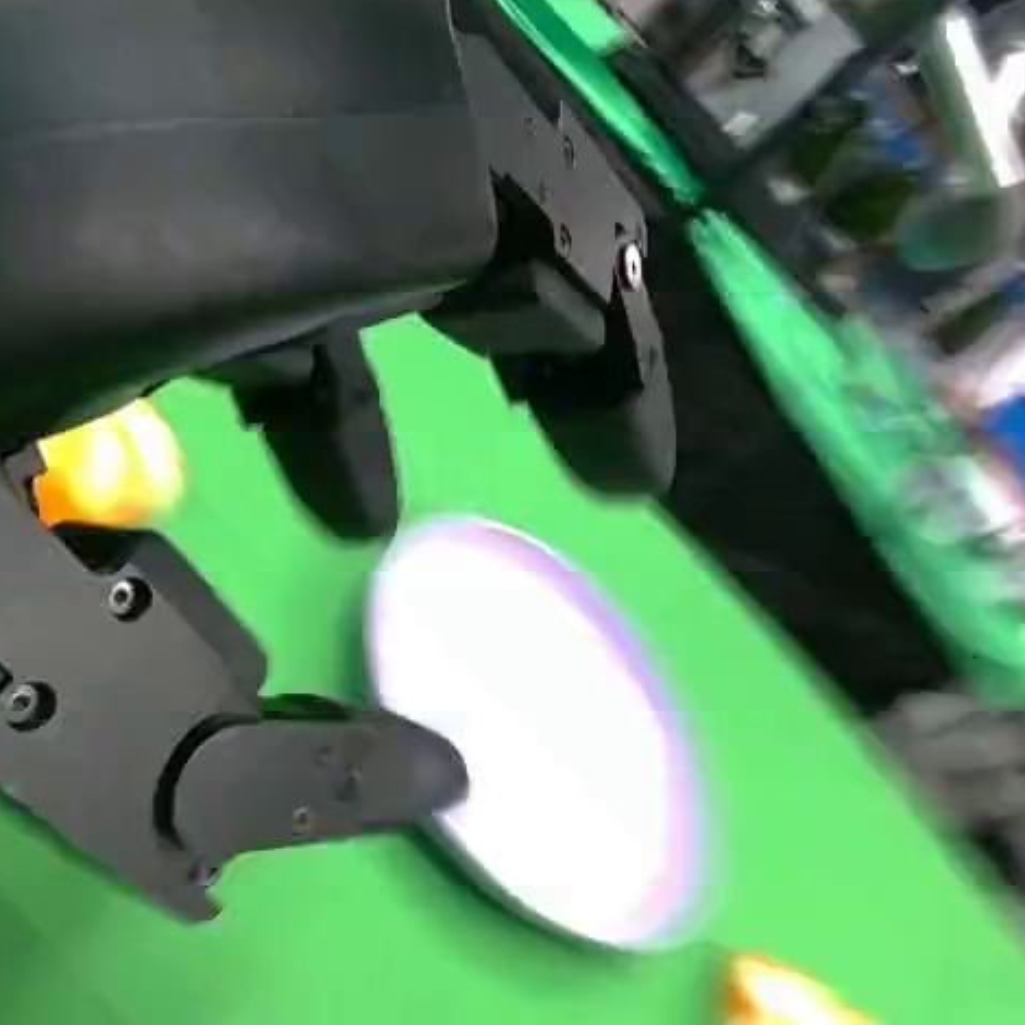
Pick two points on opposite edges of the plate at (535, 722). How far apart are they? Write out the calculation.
Physical size ≈ 19.6 cm
Edges: (448, 518), (628, 949)
Apparent size = √((628 − 448)² + (949 − 518)²) = 467 px
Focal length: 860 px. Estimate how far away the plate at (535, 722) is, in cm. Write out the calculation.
Distance = focal length × physical size ÷ apparent size = 860 × 19.6 ÷ 467 = 36.1 cm
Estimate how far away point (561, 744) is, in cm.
38.8
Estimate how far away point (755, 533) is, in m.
1.019
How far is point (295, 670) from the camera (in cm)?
30.7
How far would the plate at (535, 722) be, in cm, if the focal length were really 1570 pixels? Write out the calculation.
Distance = focal length × physical size ÷ apparent size = 1570 × 19.6 ÷ 467 = 65.9 cm
